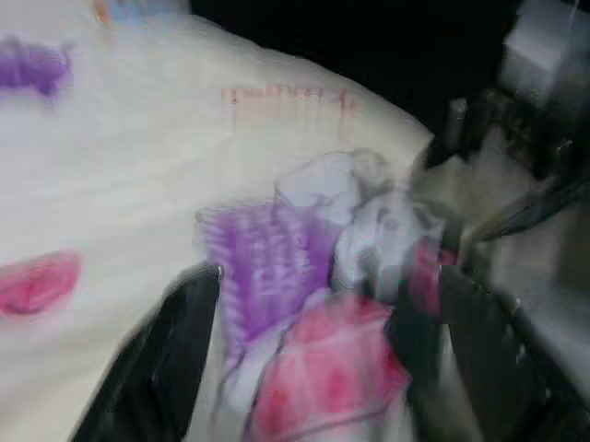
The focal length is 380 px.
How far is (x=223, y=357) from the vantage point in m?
0.201

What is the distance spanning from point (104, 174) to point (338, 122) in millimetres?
238

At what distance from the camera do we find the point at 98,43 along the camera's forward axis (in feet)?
1.581

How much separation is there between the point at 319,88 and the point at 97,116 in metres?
0.253

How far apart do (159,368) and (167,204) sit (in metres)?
0.243

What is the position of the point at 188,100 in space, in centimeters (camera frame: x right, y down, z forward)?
(-12.1, -12.9, 41.3)

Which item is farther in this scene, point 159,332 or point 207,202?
point 207,202

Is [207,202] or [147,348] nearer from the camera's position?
[147,348]

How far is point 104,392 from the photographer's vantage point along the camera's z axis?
0.213 ft

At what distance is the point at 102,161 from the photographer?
1.080ft

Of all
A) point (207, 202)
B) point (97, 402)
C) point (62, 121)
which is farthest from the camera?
point (62, 121)

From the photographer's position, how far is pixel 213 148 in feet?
1.170

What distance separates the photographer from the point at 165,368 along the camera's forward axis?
2.80 inches

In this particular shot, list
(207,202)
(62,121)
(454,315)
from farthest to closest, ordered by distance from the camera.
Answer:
1. (62,121)
2. (207,202)
3. (454,315)

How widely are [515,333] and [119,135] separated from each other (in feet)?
1.211

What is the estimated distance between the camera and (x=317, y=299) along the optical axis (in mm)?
227

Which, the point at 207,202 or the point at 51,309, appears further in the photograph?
the point at 207,202

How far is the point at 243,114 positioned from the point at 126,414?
36.9cm

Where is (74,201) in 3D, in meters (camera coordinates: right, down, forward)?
(-0.174, -0.013, 0.290)

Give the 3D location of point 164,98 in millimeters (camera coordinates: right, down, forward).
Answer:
(-147, -132, 411)

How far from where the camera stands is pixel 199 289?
9.4cm

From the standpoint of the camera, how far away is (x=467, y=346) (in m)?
0.091

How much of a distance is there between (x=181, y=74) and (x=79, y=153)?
0.570 feet
